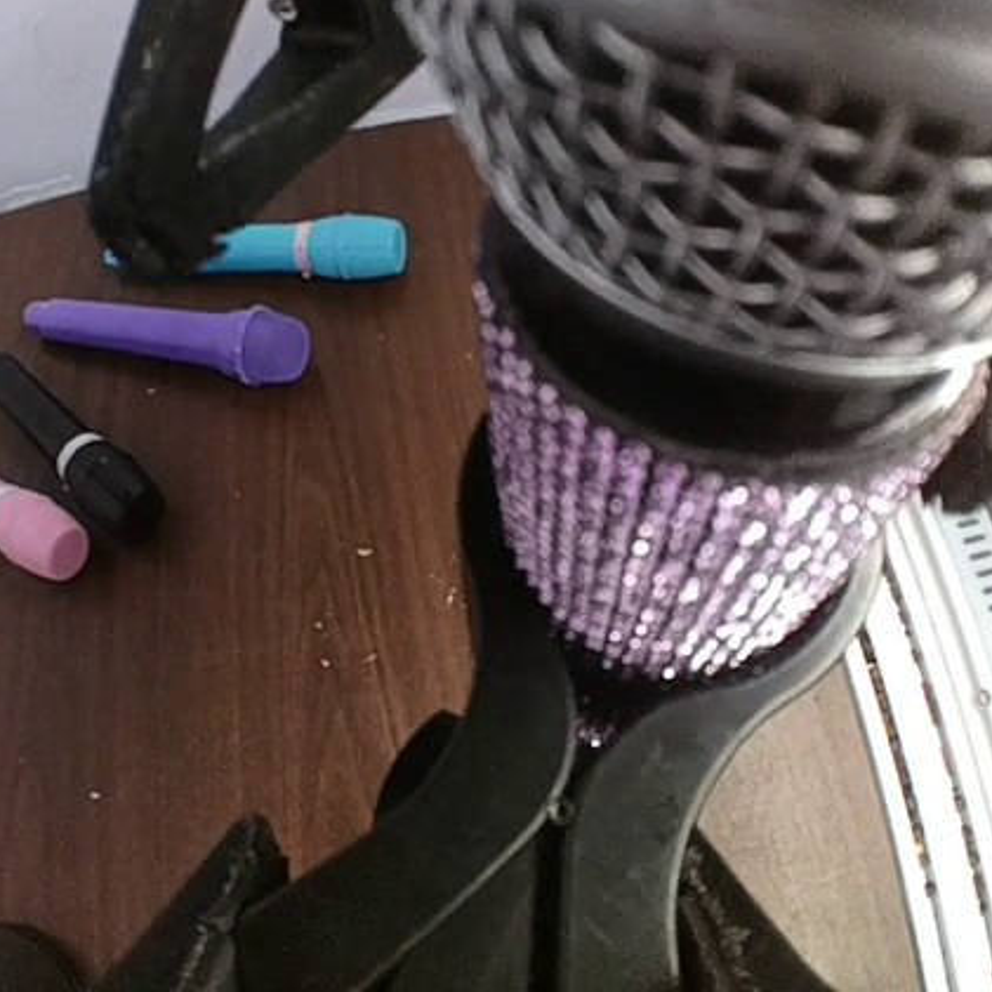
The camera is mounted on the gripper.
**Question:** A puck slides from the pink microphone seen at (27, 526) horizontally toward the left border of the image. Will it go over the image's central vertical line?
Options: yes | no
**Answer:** no

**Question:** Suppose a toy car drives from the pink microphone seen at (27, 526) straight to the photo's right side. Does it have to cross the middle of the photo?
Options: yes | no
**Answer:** yes

